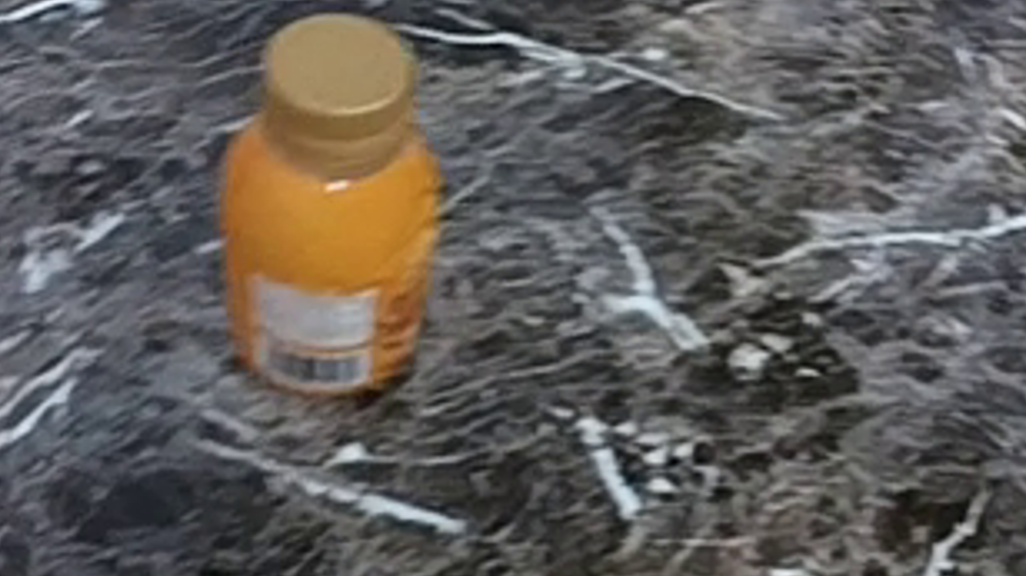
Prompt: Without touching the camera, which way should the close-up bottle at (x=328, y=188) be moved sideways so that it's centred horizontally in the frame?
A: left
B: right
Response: B

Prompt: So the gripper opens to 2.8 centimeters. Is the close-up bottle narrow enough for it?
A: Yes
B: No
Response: B

